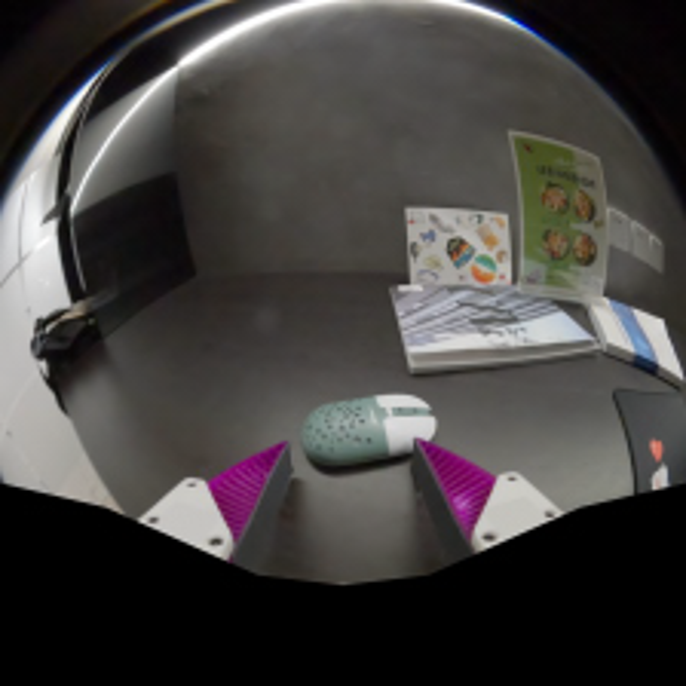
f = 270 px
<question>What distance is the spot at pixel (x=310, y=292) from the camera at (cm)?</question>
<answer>51.9 cm</answer>
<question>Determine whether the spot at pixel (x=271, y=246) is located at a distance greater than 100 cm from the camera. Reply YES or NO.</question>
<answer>NO</answer>
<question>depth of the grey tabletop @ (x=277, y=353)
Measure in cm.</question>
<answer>34.2 cm</answer>
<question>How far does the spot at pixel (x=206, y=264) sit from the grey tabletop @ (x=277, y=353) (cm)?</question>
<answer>59.5 cm</answer>
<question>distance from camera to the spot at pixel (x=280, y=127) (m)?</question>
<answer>0.457 m</answer>
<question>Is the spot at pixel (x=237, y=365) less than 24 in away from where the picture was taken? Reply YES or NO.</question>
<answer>YES</answer>
